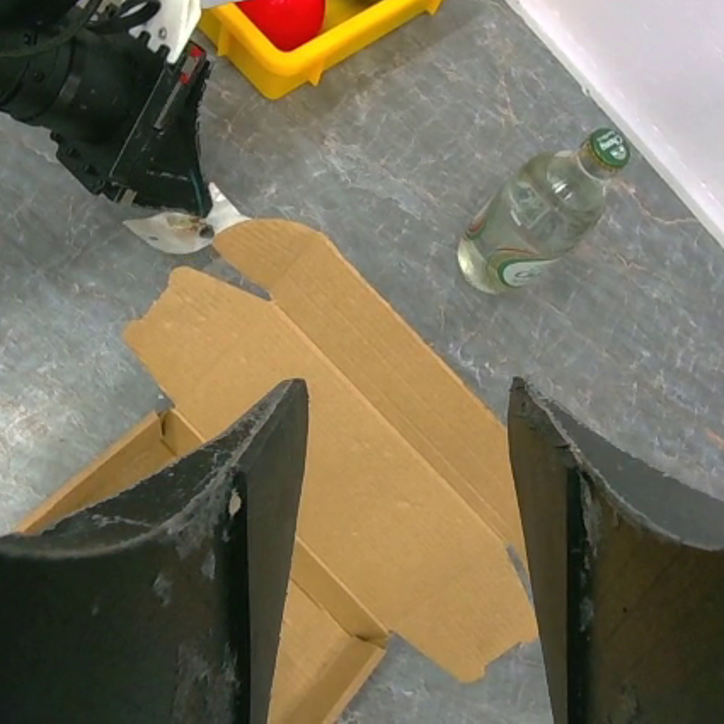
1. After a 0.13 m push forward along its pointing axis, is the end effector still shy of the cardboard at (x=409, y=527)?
no
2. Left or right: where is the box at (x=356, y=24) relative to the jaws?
left
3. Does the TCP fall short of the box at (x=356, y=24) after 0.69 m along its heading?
no
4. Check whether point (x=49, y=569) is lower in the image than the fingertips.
yes
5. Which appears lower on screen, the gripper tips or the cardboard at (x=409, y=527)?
the cardboard at (x=409, y=527)
